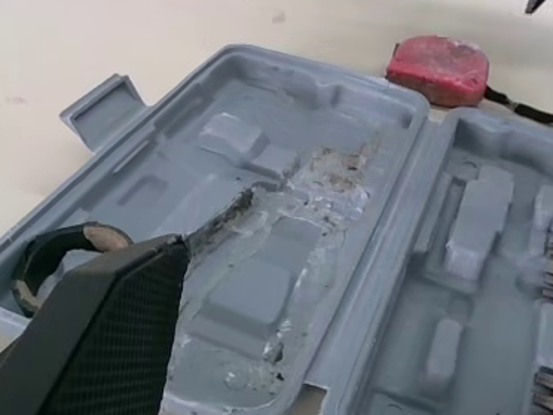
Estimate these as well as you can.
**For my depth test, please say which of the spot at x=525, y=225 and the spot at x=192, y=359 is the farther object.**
The spot at x=525, y=225

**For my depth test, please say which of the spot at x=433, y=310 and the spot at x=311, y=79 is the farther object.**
The spot at x=311, y=79

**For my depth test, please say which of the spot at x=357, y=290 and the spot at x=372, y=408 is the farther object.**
The spot at x=357, y=290

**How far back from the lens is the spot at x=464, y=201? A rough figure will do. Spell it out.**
Ten inches

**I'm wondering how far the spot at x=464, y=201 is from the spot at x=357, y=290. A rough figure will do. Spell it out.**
Three inches

